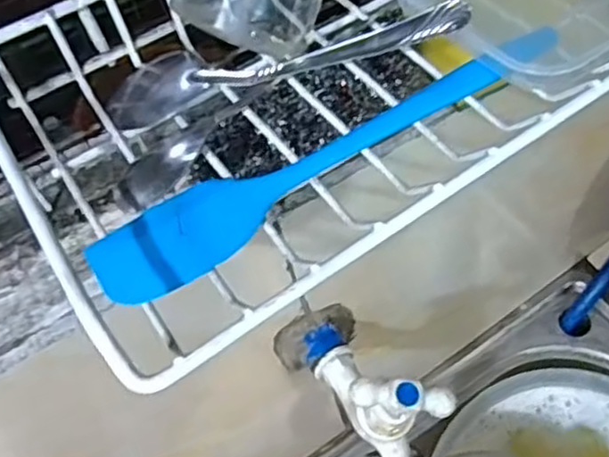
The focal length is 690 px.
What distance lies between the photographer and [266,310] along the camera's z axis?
217 mm

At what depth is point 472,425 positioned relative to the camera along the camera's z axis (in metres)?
0.610

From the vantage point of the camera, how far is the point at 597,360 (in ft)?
2.102

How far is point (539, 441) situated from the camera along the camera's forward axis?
0.594 meters

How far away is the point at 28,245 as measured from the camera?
364 mm

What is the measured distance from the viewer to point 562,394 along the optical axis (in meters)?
0.603

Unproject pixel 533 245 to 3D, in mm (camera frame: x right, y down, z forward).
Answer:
(233, 18, 674)

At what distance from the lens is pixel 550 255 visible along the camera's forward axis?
669 mm

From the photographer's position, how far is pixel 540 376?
2.016 feet

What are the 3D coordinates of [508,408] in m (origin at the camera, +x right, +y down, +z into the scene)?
(0.187, 0.163, 0.610)

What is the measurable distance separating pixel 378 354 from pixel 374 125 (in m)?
0.301

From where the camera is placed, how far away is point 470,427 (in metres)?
0.609

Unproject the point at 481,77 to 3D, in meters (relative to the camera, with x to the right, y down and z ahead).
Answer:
(0.074, -0.063, 0.279)
